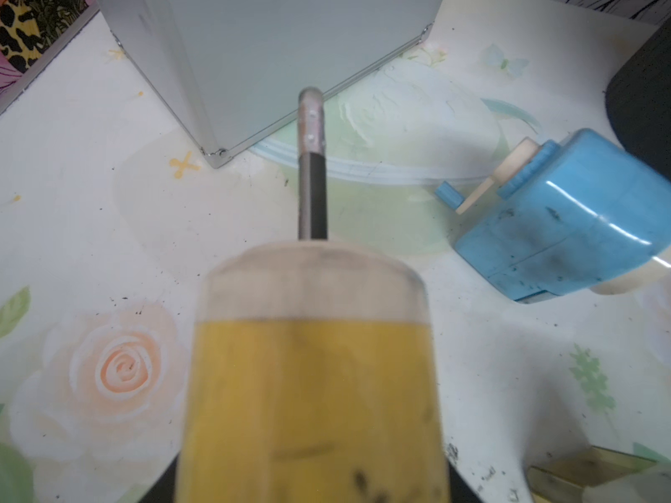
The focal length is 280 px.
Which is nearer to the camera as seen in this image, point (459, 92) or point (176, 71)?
point (176, 71)

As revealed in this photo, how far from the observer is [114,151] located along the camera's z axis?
200 mm

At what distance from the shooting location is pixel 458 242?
203 millimetres

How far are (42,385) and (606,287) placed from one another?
29.7cm

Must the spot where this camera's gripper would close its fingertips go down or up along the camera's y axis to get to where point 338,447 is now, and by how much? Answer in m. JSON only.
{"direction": "up", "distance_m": 0.021}

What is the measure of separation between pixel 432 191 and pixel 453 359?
0.114 metres

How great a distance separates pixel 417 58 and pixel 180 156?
9.44 inches

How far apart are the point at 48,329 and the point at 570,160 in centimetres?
29.1

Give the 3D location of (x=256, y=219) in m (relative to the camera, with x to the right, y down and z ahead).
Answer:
(-0.057, -0.022, 0.197)

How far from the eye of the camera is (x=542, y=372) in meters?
0.188

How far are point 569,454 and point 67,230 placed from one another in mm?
332

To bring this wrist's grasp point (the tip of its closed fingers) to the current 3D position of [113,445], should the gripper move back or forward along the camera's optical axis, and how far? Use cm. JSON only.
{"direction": "forward", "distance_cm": 4.5}

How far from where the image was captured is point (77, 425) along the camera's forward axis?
141mm

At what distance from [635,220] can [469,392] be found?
0.369ft

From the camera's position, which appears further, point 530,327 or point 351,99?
point 351,99

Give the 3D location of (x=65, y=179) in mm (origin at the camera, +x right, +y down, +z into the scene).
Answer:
(-196, -49, 187)

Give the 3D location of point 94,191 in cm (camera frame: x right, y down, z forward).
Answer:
(-17.3, -4.0, 18.7)

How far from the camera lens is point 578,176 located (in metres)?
0.139

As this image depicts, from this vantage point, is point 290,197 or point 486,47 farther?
point 486,47

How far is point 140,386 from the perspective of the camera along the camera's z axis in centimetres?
15.2

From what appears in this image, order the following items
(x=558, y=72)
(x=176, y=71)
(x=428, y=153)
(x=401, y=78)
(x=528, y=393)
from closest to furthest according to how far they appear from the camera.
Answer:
1. (x=176, y=71)
2. (x=528, y=393)
3. (x=428, y=153)
4. (x=401, y=78)
5. (x=558, y=72)

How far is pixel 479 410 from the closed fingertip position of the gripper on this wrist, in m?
0.126

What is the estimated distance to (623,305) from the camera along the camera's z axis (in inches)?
8.38

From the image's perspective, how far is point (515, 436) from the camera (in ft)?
0.566

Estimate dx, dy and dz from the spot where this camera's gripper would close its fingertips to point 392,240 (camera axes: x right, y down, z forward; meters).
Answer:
(0.047, -0.055, 0.110)

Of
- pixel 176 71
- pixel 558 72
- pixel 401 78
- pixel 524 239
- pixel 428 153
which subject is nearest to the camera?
pixel 176 71

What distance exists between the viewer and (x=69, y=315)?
0.158 metres
